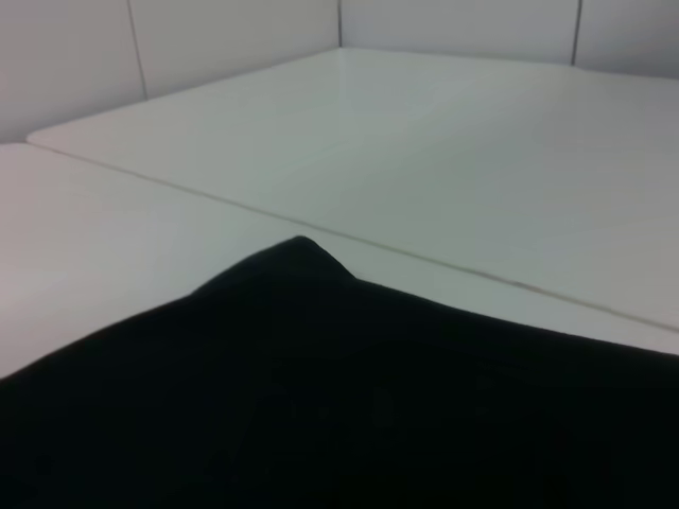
**Which of the two, the surface at (621, 233) or the surface at (286, 152), is further from the camera? Return JSON.**
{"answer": "surface at (286, 152)"}

**Quick sanity check: the surface at (31, 478) more than 43 centimeters out from the camera? Return JSON.**
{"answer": false}

**The surface at (68, 240): less than 30 centimeters from camera? Return JSON.**
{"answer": false}

